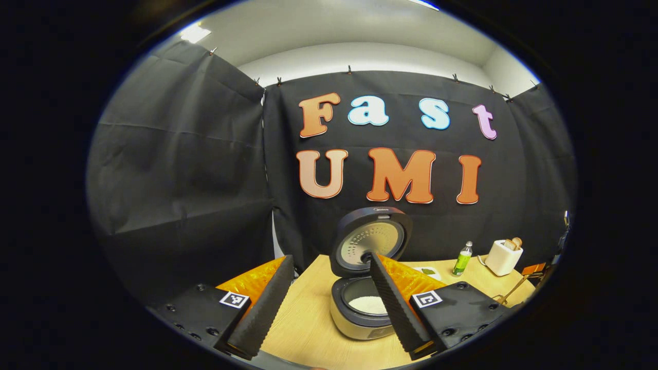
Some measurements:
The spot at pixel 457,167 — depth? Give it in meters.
0.725 m.
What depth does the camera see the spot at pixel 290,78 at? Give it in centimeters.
101.3 cm.
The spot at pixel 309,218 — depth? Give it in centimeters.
109.0 cm.
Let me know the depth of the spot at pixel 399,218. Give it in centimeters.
38.4 cm.
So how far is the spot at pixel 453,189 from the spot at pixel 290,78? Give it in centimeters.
145.2 cm.
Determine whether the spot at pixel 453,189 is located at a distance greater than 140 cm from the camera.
No.
